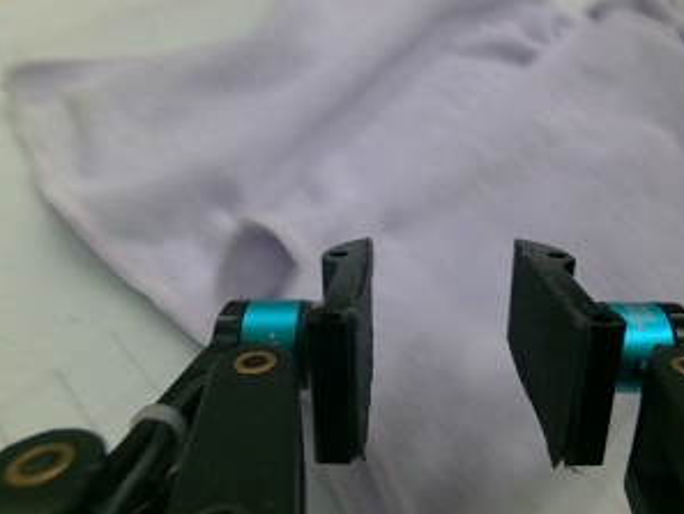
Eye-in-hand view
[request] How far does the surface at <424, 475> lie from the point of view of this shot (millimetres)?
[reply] 150 mm.
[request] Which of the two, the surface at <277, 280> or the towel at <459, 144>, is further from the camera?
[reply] The towel at <459, 144>.
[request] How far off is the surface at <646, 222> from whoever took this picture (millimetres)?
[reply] 199 mm.
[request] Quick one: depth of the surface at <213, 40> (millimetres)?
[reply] 309 mm.
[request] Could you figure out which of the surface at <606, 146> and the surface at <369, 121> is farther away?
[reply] The surface at <369, 121>.
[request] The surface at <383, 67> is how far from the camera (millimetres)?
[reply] 294 mm.
